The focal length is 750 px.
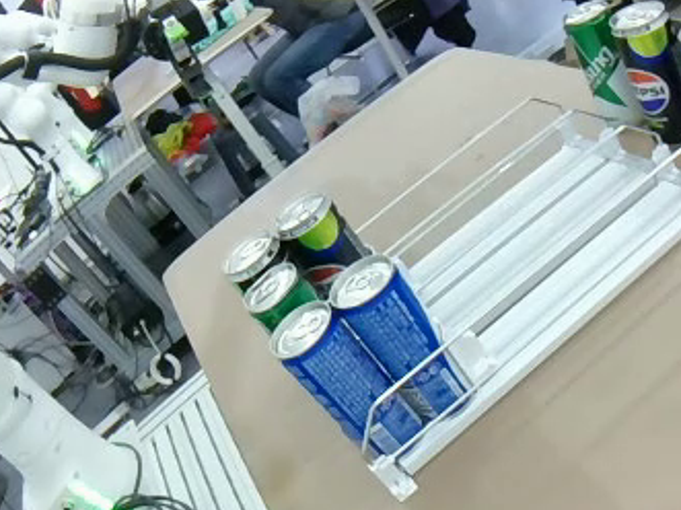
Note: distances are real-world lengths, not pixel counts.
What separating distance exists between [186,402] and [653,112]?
0.778m

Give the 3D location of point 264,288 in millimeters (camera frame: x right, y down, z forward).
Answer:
(-61, 26, 592)

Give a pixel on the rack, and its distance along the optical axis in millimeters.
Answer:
[525,247], 672 millimeters

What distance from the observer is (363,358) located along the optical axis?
0.516 metres

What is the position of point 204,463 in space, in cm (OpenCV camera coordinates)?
(-18.7, 27.2, 96.5)

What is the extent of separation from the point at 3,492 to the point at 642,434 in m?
3.103

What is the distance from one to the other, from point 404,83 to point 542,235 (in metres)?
0.571

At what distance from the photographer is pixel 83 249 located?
2921 millimetres

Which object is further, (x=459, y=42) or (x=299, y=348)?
(x=459, y=42)

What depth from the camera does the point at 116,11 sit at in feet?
3.216

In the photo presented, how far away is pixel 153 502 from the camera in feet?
3.055

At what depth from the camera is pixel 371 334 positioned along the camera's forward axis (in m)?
0.510

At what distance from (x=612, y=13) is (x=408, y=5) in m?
2.354

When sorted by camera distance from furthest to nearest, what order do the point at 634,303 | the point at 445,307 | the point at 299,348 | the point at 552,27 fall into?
the point at 552,27 → the point at 445,307 → the point at 634,303 → the point at 299,348

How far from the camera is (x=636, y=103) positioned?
700 mm

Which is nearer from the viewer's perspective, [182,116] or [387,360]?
[387,360]

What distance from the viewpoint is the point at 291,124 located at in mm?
3554

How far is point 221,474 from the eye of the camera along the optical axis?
92.9 cm
